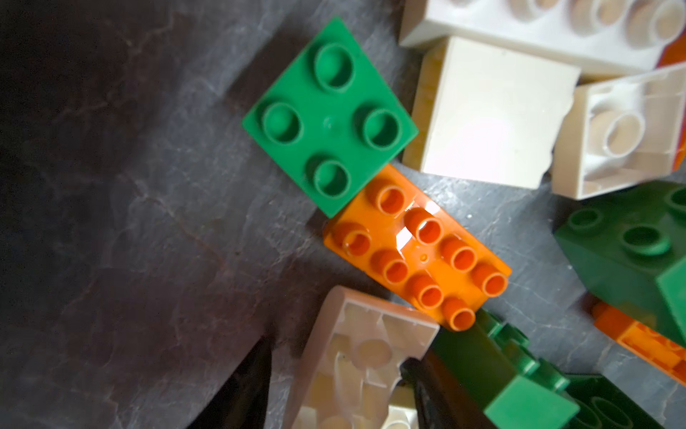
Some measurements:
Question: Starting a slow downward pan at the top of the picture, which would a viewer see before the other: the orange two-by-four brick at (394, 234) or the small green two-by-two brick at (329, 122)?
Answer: the small green two-by-two brick

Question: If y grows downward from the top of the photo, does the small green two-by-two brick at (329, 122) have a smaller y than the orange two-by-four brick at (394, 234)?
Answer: yes

